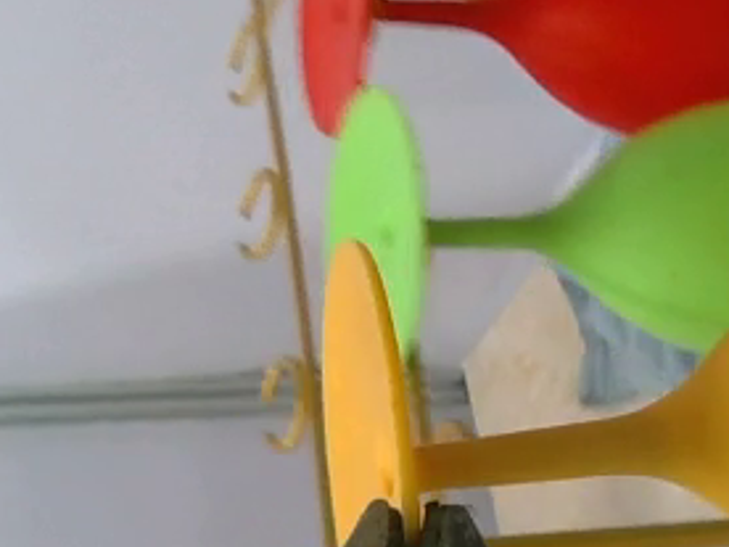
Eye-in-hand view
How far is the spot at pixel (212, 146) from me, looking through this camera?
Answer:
77 centimeters
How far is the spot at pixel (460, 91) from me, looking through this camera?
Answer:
75 centimeters
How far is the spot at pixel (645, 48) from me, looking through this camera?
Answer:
32 centimeters
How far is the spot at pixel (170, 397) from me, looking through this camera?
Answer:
104 centimeters
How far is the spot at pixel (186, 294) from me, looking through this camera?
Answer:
93 centimeters
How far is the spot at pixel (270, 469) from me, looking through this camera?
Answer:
105 centimeters
